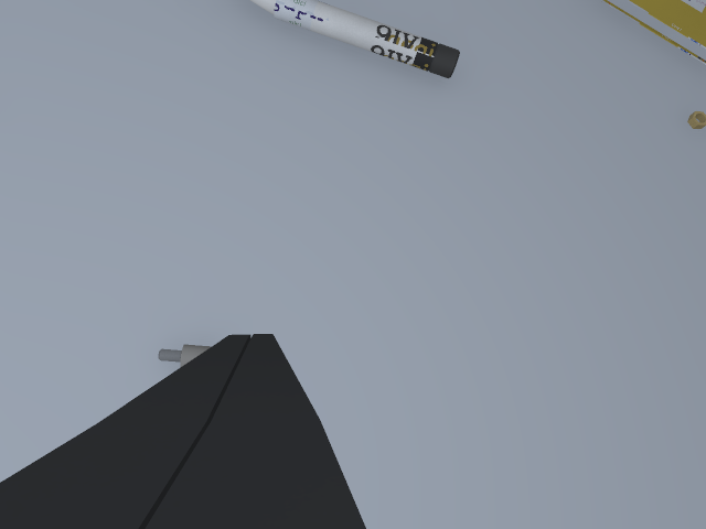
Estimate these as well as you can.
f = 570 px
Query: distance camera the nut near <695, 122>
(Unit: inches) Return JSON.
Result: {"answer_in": 14.0}
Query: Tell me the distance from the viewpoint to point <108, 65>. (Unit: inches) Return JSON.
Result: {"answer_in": 12.6}
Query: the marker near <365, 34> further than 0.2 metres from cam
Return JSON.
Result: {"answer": true}
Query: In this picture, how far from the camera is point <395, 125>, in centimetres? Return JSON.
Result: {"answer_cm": 33.2}
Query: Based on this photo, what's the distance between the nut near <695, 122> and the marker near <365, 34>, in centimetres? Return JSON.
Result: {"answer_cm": 21.3}
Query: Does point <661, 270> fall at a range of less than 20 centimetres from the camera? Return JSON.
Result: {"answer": false}
